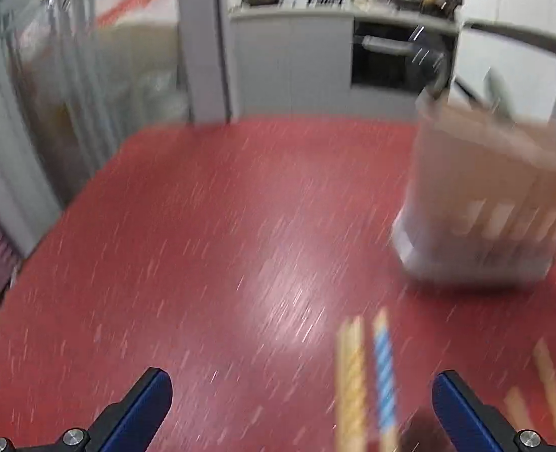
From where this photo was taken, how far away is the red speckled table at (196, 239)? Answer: 0.30 m.
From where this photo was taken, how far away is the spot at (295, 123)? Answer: 0.52 m.
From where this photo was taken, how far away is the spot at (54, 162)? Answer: 0.80 m.
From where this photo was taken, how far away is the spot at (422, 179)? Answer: 0.20 m.
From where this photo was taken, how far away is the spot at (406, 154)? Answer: 0.42 m.
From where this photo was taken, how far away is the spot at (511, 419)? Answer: 0.13 m.
